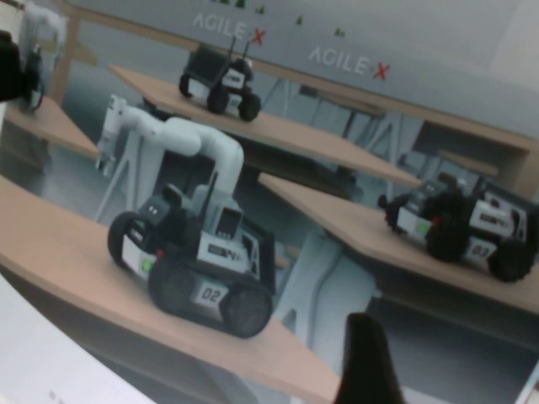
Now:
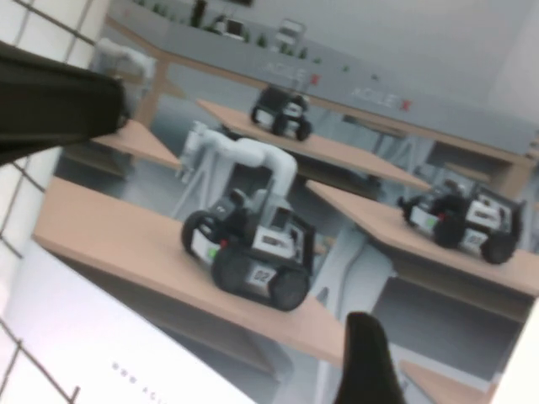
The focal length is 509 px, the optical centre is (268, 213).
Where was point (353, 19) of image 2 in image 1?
out of view
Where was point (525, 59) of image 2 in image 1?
out of view
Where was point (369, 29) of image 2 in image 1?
out of view
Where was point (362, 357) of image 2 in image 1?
on the gripper
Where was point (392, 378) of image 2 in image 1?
on the gripper
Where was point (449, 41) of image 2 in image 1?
out of view
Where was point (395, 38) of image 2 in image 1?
out of view
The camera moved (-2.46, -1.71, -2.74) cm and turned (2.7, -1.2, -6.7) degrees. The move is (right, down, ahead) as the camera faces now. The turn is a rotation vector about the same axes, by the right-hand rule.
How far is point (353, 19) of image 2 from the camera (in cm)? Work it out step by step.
In image 1: out of view, so can't triangulate
Estimated depth ≈ 18.5 cm
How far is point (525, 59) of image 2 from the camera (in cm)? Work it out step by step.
In image 1: out of view, so can't triangulate
Estimated depth ≈ 15.8 cm
